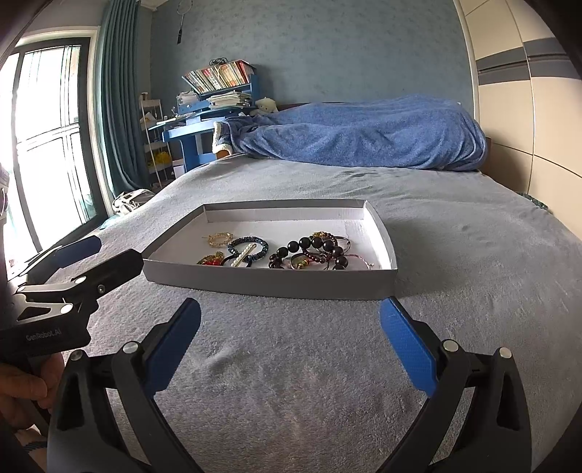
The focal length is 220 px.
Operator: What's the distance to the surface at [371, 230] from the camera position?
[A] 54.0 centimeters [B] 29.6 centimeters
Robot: [B] 29.6 centimeters
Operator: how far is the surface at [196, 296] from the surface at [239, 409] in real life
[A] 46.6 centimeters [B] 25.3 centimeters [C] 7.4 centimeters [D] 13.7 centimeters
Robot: [D] 13.7 centimeters
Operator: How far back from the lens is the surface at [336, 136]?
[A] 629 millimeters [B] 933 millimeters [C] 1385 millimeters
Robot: [B] 933 millimeters
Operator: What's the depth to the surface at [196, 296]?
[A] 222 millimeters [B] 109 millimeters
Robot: [A] 222 millimeters
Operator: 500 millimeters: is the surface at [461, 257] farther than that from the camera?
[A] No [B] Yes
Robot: [A] No
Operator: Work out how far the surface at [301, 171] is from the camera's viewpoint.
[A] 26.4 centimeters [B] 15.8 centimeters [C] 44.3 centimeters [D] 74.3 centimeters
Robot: [D] 74.3 centimeters
